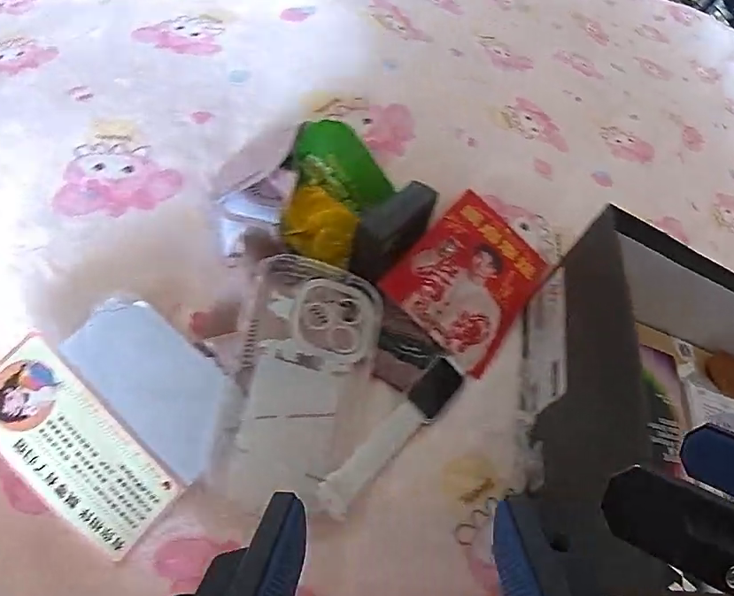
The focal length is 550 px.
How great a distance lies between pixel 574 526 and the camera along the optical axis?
9.22 inches

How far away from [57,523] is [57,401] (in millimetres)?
62

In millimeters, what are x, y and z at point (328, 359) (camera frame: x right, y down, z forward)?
(-22, 34, 305)

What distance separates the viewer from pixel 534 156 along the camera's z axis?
507 mm

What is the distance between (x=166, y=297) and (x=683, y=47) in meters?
1.14

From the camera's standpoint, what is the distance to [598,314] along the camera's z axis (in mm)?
282

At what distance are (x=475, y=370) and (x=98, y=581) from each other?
0.25m

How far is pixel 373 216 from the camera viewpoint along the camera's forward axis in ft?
1.08

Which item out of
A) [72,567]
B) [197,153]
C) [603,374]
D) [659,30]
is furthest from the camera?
[659,30]

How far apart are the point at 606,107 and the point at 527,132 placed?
0.705ft

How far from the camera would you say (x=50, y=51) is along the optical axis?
16.02 inches

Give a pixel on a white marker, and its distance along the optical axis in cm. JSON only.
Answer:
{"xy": [397, 431], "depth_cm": 29.8}

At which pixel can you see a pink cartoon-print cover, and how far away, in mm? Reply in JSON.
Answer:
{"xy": [42, 86], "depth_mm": 374}

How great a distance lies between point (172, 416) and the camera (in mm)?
255

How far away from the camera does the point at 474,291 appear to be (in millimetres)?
363

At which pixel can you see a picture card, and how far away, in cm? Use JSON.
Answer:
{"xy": [71, 447], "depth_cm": 22.9}

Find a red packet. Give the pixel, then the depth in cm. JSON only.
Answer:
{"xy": [464, 285], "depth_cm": 36.3}

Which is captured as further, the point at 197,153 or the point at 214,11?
the point at 214,11

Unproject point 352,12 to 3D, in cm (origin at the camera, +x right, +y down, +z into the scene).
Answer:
(-1.8, -30.8, 52.9)

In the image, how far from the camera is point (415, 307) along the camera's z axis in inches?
13.38

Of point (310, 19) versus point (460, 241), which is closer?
point (460, 241)

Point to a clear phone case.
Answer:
(301, 359)
